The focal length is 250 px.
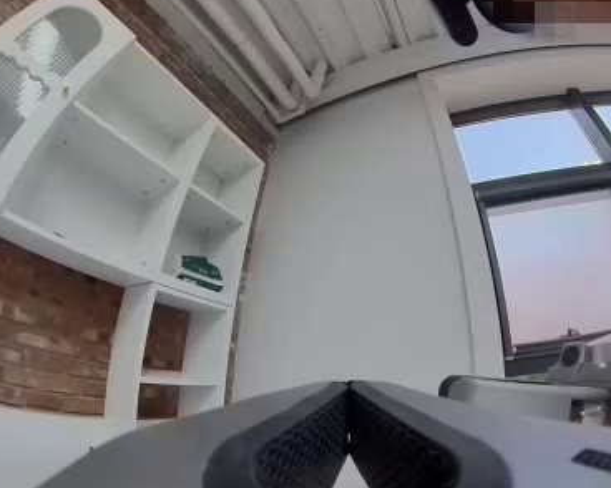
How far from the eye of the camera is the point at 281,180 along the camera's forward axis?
159.9 cm

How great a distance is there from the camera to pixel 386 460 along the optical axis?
0.07 metres

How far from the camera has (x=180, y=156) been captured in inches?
36.59

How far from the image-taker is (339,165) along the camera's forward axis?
137.5 cm

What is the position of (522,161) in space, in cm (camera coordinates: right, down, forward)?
(126.7, -51.2, 112.6)

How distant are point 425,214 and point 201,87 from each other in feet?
4.55

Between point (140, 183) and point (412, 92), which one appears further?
point (412, 92)

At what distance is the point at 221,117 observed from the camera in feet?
4.60

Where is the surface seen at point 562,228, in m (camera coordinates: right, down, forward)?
(1.311, -0.096, 0.898)

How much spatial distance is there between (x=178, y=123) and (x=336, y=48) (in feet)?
4.15

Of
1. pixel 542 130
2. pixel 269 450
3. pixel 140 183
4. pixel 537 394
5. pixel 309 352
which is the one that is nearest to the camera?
pixel 269 450

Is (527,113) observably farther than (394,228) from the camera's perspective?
Yes

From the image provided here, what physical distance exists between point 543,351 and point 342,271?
962 mm

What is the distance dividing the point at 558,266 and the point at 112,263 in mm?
1739

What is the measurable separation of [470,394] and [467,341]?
0.77 m

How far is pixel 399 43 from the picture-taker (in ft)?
4.45

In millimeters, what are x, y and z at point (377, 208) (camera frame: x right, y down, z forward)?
(330, -168, 1116)

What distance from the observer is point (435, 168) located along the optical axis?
40.82 inches

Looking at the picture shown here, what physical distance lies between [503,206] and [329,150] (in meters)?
1.05

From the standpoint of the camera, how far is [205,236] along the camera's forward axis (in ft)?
3.60

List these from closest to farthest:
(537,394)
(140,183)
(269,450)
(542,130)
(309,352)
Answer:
1. (269,450)
2. (537,394)
3. (140,183)
4. (309,352)
5. (542,130)

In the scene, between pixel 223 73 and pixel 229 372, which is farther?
pixel 223 73

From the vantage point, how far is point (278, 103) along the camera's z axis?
1.56 m
